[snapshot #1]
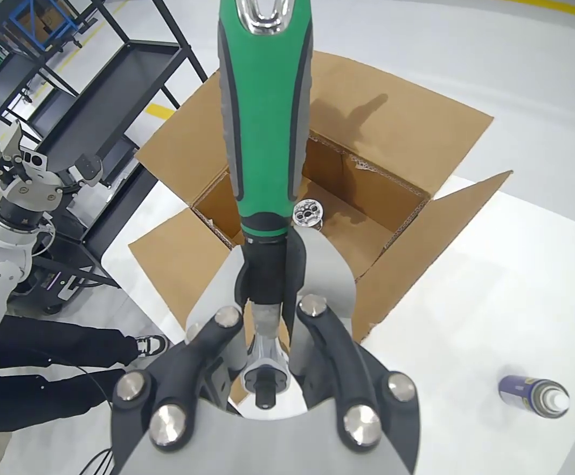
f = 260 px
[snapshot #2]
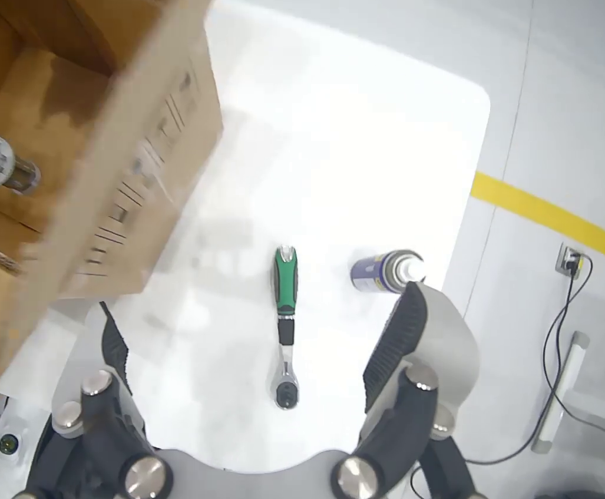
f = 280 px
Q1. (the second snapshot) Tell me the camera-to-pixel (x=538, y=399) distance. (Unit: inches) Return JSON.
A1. {"estimate_in": 43.0}

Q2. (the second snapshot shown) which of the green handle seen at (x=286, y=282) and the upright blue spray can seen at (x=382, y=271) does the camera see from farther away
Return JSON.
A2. {"estimate": "green handle"}

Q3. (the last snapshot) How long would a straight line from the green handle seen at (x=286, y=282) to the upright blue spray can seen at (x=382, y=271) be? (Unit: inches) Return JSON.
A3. {"estimate_in": 4.4}

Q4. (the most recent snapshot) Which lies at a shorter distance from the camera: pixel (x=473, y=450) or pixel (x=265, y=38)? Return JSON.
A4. {"estimate": "pixel (x=265, y=38)"}

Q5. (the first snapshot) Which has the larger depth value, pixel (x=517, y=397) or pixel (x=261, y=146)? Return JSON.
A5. {"estimate": "pixel (x=517, y=397)"}

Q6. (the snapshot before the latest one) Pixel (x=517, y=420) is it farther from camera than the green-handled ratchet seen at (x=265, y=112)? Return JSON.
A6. {"estimate": true}

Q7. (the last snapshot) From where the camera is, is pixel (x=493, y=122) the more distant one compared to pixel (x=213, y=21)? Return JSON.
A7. {"estimate": true}

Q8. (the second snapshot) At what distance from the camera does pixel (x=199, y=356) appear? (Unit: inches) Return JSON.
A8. {"estimate_in": 13.3}

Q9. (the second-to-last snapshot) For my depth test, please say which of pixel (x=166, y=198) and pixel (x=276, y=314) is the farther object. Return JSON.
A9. {"estimate": "pixel (x=166, y=198)"}

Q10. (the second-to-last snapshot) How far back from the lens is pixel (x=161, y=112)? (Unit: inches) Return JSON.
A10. {"estimate_in": 75.5}

